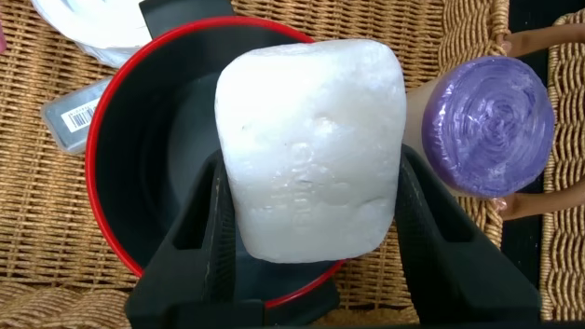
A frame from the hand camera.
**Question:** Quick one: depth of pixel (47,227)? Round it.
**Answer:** 20 centimetres, roughly.

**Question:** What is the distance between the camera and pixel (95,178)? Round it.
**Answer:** Looks like 14 centimetres.

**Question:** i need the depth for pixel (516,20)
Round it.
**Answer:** Close to 28 centimetres.

